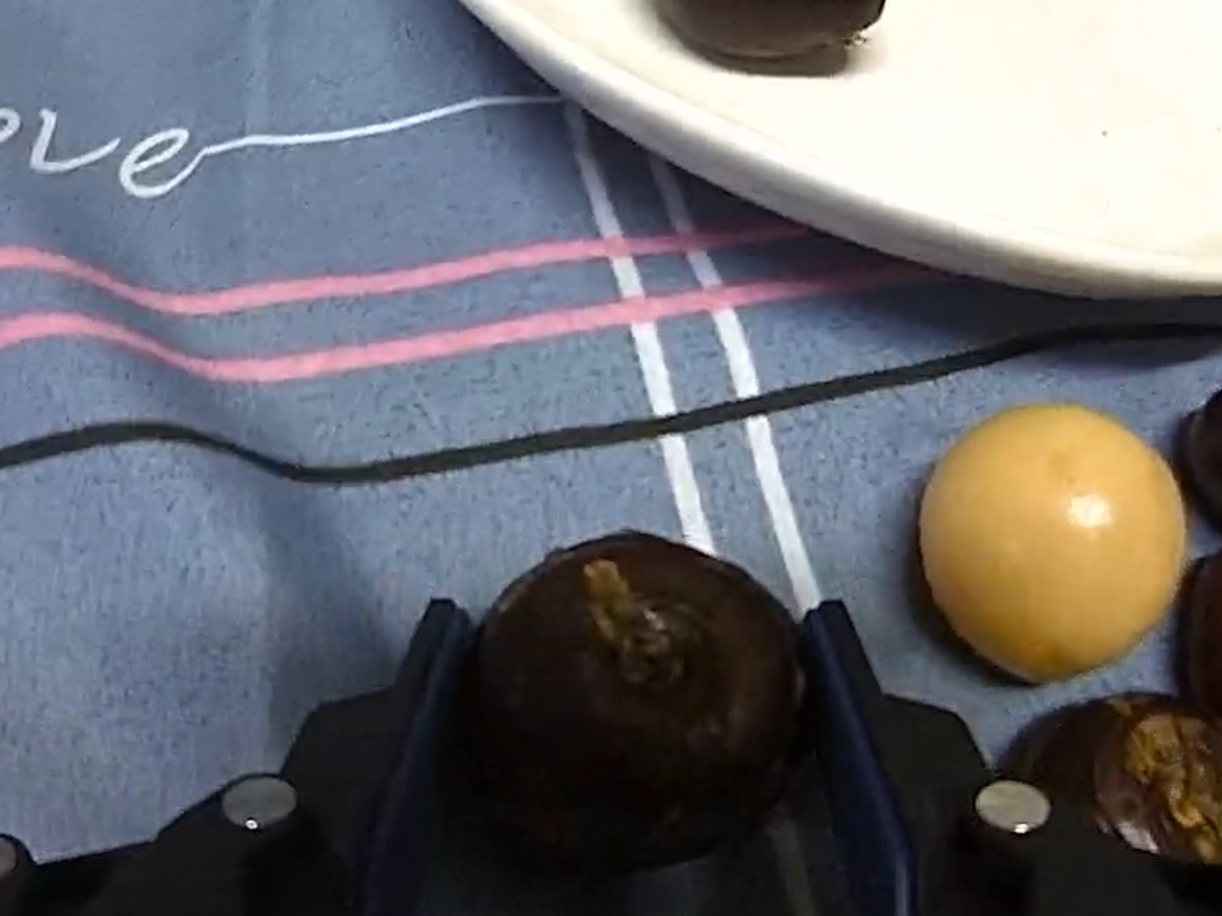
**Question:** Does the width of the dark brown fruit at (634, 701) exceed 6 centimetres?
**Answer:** no

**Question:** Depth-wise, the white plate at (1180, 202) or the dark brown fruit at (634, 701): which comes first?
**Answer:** the dark brown fruit

